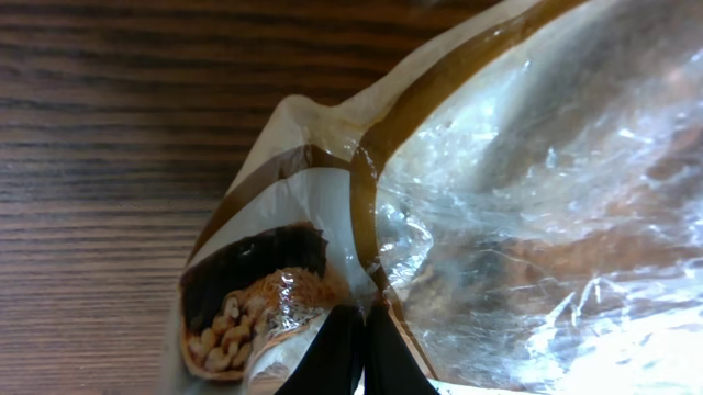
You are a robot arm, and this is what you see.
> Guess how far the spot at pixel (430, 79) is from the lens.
60 millimeters
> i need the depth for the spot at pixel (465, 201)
72 millimeters
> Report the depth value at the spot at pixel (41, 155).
67 millimeters
